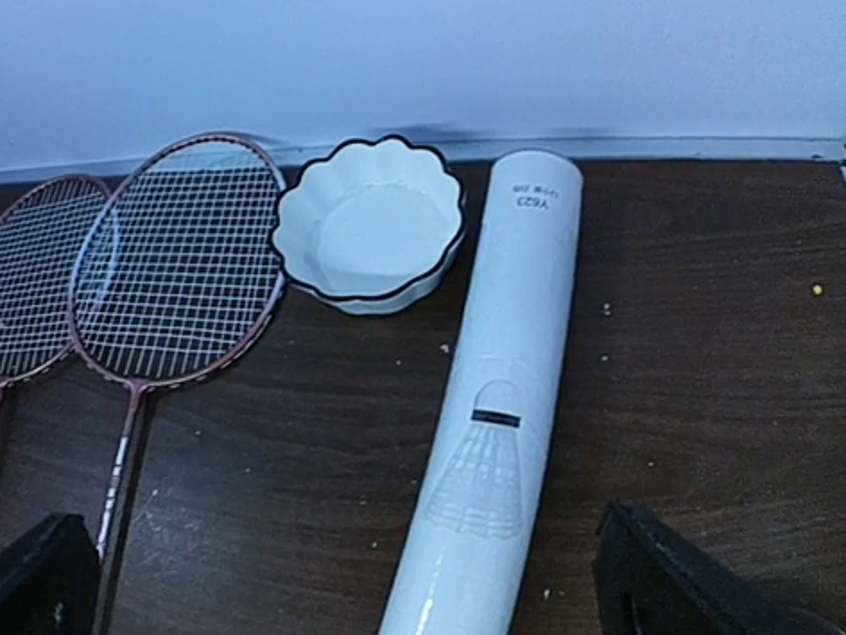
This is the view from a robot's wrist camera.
Which way, left or right, should you tell someone standing in front of the camera and facing it to turn so the racket near (192,295) is straight ahead? Answer: Right
When listing objects in order starting from the image's left edge, does the racket near (192,295) come after or before the gripper? Answer: Before
